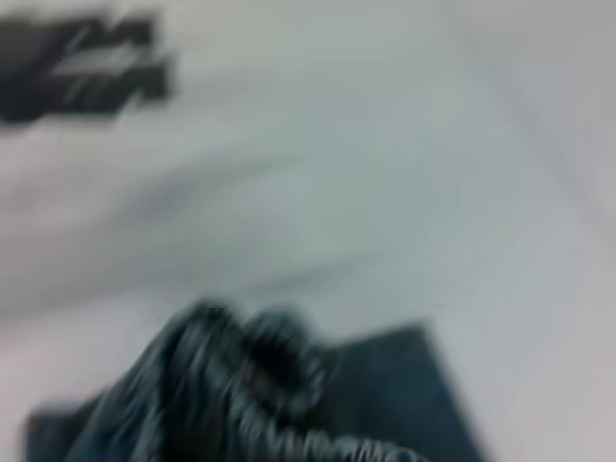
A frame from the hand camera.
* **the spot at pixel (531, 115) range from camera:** 424 mm
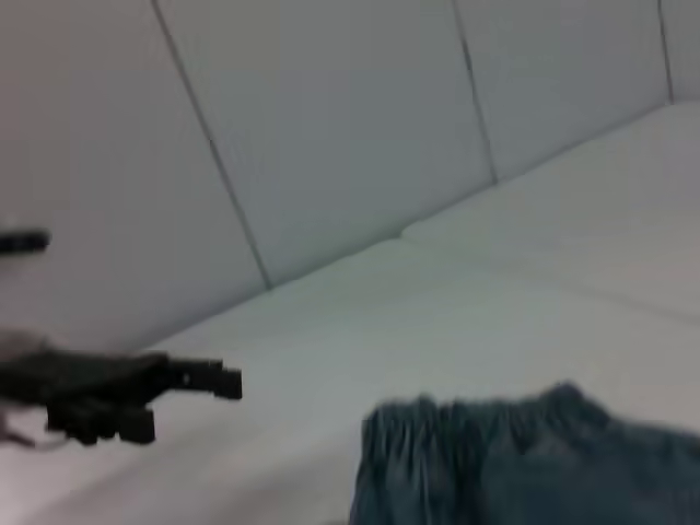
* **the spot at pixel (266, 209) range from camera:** 893 mm
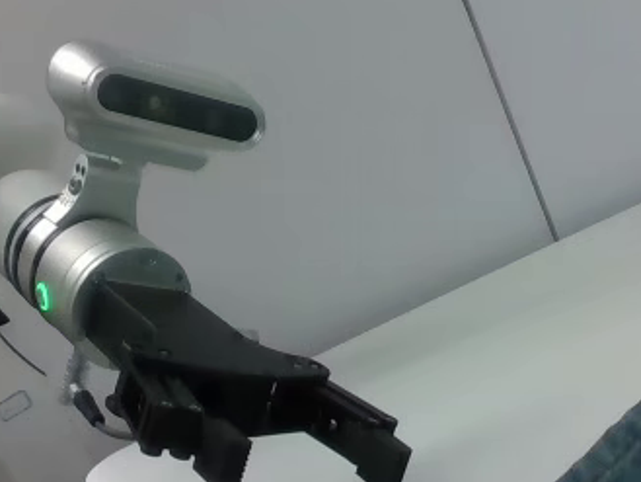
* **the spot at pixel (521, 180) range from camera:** 933 mm
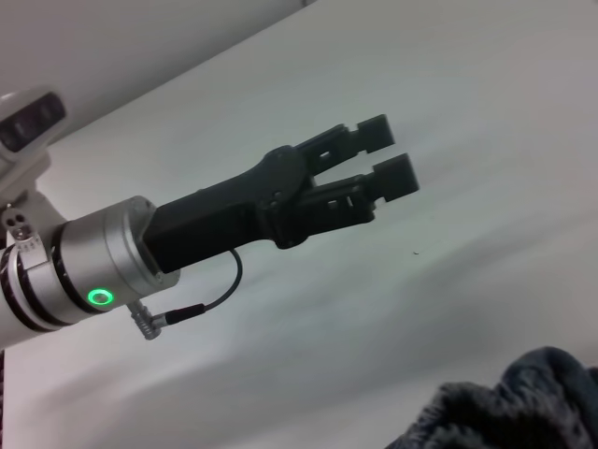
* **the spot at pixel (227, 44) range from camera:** 705 mm
